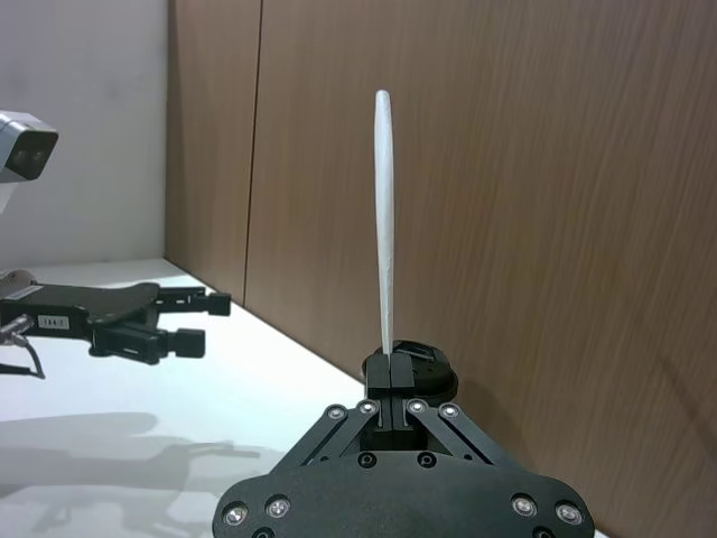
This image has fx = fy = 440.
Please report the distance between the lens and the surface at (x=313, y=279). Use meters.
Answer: About 0.624 m from the camera.
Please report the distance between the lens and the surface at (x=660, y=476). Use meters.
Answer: About 0.338 m from the camera.
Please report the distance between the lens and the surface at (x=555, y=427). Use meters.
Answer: About 0.394 m from the camera.
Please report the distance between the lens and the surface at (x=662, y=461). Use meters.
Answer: About 0.336 m from the camera.
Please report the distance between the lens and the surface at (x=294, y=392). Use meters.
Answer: About 0.527 m from the camera.
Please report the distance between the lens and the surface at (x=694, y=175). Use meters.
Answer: About 0.304 m from the camera.
